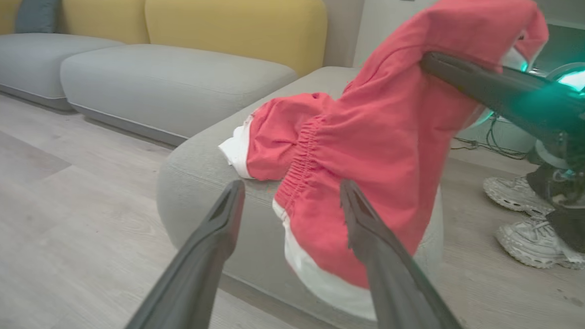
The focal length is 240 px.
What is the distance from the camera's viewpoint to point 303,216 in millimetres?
178

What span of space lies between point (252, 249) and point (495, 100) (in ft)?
1.43

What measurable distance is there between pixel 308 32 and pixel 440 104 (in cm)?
129.0

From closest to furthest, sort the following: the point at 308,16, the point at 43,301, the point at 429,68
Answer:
1. the point at 429,68
2. the point at 43,301
3. the point at 308,16

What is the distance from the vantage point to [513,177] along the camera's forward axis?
1.15m

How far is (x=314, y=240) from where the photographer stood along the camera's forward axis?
17.5 centimetres

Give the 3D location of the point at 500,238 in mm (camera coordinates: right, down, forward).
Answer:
(703, 251, 780)

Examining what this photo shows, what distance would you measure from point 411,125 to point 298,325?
0.60 metres

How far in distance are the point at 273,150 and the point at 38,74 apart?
68.14 inches

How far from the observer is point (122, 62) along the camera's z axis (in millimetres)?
1115

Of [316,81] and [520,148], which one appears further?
[520,148]

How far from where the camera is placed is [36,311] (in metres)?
0.56

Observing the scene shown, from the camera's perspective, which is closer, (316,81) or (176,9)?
(316,81)

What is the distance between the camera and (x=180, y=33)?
5.052ft

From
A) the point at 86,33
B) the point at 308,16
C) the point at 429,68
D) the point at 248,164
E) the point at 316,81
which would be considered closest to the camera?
the point at 429,68

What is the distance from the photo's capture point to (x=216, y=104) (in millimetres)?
912

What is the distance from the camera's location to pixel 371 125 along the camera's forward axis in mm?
150

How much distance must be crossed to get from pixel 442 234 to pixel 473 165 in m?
1.07

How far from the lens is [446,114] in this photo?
15.6 cm

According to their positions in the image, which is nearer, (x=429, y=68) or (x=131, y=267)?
(x=429, y=68)

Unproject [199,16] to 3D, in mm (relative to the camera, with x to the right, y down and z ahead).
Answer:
(-571, -905, 1438)

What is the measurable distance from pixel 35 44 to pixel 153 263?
5.688ft

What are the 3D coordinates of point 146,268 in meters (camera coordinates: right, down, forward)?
(-0.408, 0.291, 0.676)
